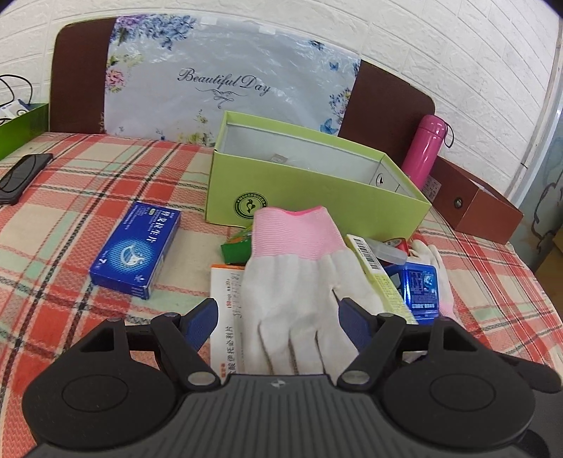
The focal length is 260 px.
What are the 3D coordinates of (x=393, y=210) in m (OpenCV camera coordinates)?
(0.143, -0.034, 0.299)

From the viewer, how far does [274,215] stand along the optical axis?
0.225 meters

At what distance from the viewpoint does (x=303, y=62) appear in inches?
15.73

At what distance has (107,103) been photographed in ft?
1.284

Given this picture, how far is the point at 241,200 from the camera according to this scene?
0.891ft

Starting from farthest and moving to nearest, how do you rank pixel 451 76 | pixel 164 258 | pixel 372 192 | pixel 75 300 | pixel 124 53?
pixel 451 76 → pixel 124 53 → pixel 372 192 → pixel 164 258 → pixel 75 300

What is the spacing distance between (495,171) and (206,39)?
86.5 centimetres

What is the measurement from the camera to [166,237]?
231 millimetres

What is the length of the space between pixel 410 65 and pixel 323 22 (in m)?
0.211

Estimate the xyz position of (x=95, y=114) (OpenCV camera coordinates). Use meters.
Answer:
(-0.376, -0.255, 0.400)

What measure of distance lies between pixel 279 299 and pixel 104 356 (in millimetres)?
116

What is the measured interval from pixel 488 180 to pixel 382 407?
0.890m

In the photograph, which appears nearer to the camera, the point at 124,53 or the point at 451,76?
the point at 124,53

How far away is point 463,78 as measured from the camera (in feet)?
1.404

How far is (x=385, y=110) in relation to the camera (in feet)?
1.530

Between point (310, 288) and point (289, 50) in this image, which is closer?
point (310, 288)

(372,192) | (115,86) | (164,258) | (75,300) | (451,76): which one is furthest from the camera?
(451,76)

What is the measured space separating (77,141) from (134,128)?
0.406 ft

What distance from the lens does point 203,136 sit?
47.2 cm

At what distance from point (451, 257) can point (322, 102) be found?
0.374 m

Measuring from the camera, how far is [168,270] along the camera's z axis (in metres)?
0.223

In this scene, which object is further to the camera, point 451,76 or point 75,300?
point 451,76

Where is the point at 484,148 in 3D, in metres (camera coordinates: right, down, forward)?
(0.597, -0.258, 0.549)
